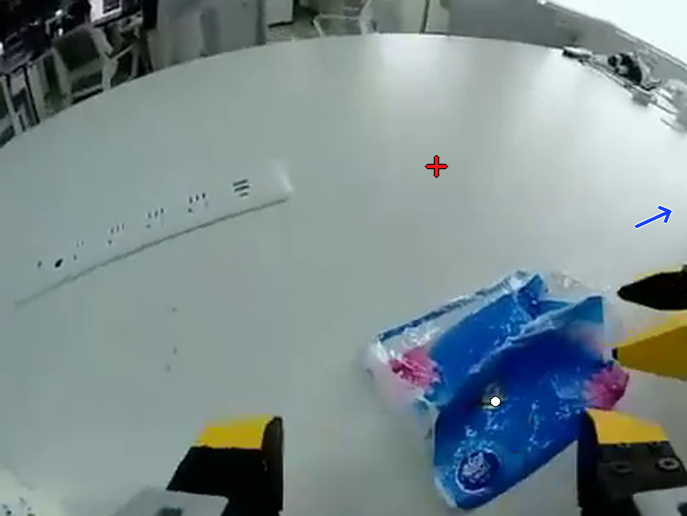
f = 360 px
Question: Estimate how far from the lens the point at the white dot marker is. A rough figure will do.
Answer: 160 mm

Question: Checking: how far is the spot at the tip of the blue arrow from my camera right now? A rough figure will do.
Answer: 285 mm

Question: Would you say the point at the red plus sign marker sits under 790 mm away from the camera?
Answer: yes

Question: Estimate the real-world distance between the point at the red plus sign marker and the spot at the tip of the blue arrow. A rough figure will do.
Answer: 297 mm

